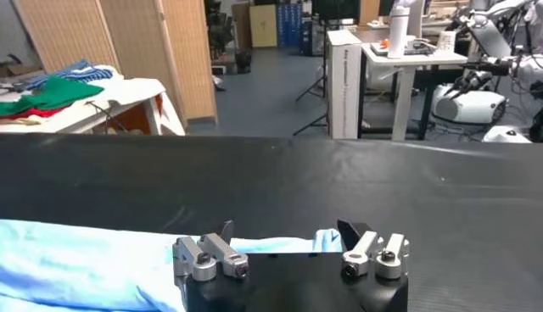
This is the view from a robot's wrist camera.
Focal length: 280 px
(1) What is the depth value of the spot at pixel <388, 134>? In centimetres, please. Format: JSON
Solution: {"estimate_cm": 226.5}
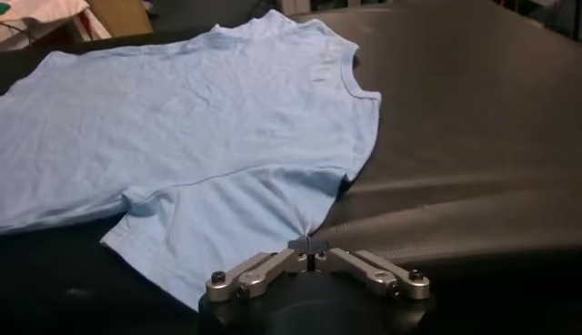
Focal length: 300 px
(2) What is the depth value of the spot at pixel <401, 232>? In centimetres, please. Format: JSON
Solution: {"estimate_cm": 23.6}
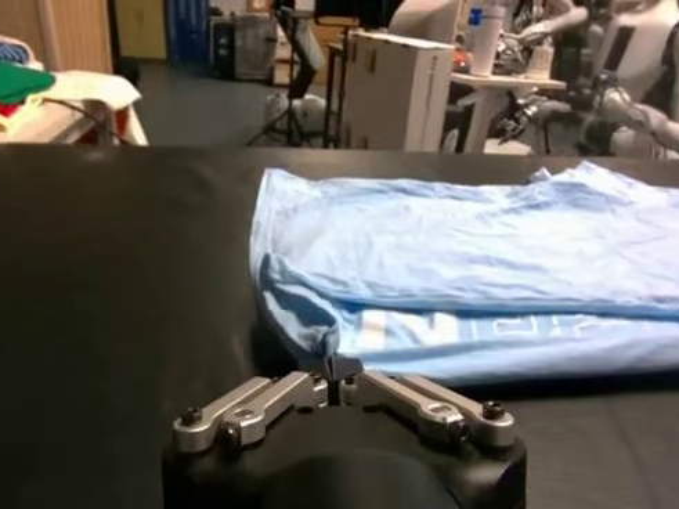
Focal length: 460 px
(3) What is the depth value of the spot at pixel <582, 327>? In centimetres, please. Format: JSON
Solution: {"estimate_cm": 28.7}
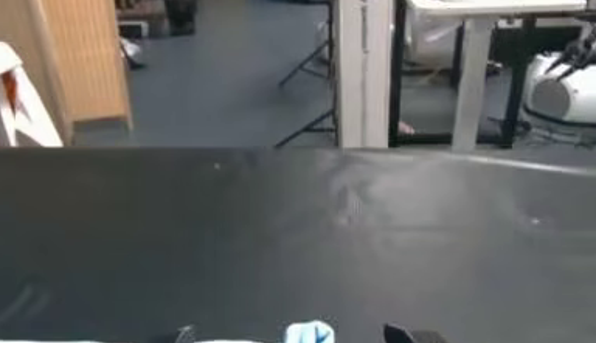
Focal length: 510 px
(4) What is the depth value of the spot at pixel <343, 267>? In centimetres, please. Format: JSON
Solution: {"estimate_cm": 36.3}
